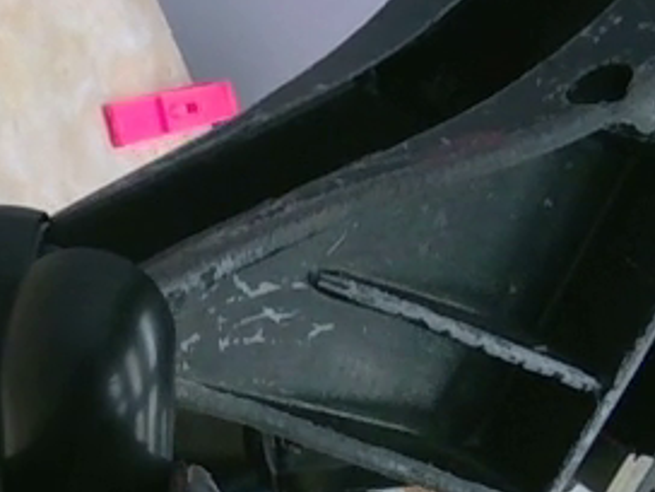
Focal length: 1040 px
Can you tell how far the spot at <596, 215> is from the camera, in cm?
Approx. 17.7 cm.

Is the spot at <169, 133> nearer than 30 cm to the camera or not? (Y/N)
N.

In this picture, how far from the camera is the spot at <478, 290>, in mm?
Approx. 172 mm.

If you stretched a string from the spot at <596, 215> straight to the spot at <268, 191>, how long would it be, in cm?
Approx. 5.1 cm.

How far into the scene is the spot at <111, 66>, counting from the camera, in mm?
Approx. 619 mm.

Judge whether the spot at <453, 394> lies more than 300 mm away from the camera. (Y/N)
N.

